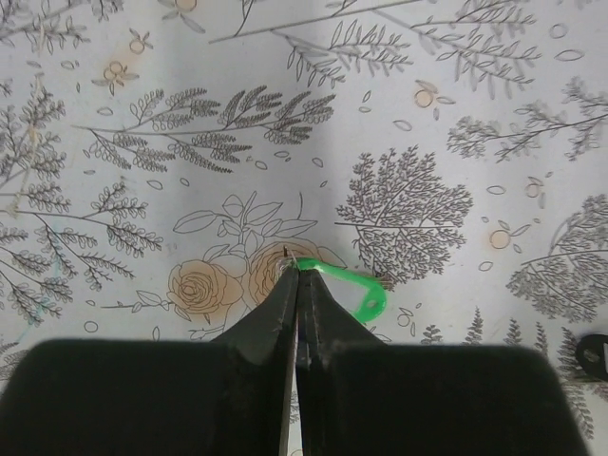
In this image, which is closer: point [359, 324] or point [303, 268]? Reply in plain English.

Of point [359, 324] and point [303, 268], the one in front from the camera's view is point [359, 324].

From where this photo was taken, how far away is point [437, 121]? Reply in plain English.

From the viewpoint of this photo, point [437, 121] is 16.0 cm away.

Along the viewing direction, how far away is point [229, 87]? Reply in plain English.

The camera sees point [229, 87] at a depth of 15.7 cm.

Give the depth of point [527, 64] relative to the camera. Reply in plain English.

Along the camera's viewing axis, point [527, 64] is 15.6 cm out.

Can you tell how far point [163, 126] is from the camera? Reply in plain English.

The camera sees point [163, 126] at a depth of 15.9 cm.

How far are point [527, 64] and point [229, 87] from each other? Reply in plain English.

The Euclidean distance from point [527, 64] to point [229, 87] measures 12.8 cm.

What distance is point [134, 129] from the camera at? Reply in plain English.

The range from the camera to point [134, 129] is 15.9 cm.

